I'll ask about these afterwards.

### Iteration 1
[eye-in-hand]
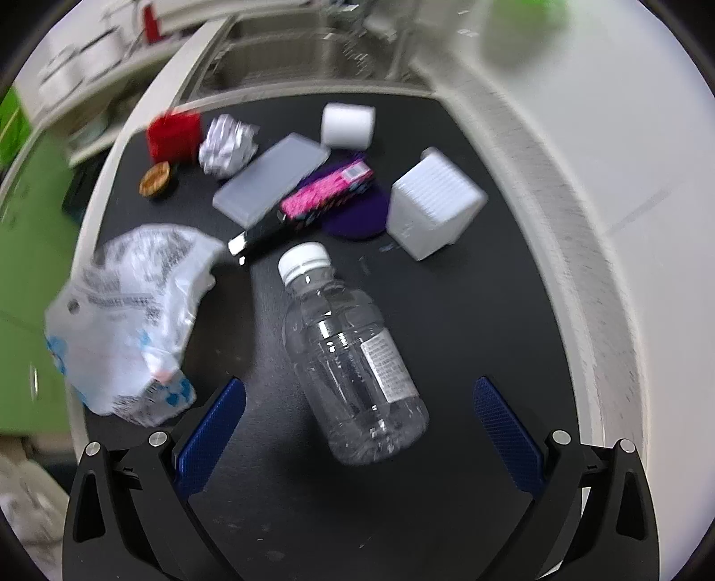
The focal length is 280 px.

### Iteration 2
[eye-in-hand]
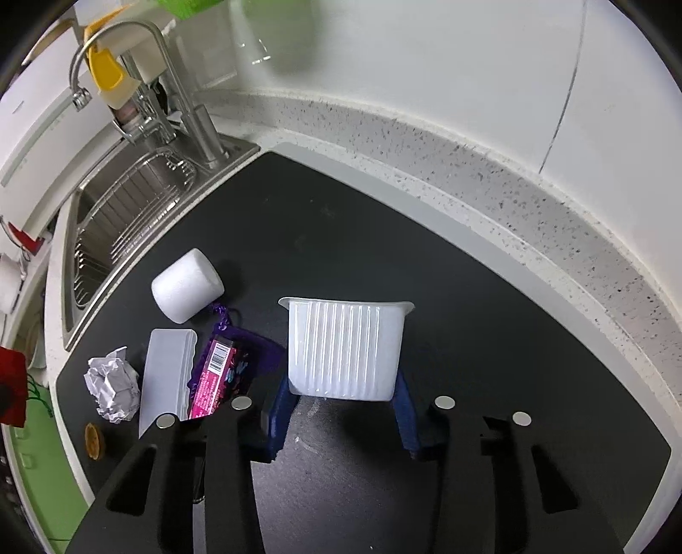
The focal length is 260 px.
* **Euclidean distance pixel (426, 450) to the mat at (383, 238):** 6.6 in
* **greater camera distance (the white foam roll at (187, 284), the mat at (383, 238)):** The mat
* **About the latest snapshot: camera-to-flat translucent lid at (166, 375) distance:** 6.3 in
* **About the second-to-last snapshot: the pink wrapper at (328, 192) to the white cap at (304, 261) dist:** 2.8 in
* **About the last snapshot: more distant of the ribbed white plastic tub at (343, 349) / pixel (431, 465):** Pixel (431, 465)
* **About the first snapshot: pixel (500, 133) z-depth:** 11.3 in
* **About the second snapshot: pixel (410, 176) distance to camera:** 9.3 in
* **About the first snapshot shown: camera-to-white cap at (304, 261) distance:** 6.2 in
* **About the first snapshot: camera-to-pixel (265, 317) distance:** 7.3 in
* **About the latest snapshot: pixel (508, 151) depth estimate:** 6.0 in
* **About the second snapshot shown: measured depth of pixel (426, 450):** 2.5 in
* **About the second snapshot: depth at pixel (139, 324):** 7.7 in
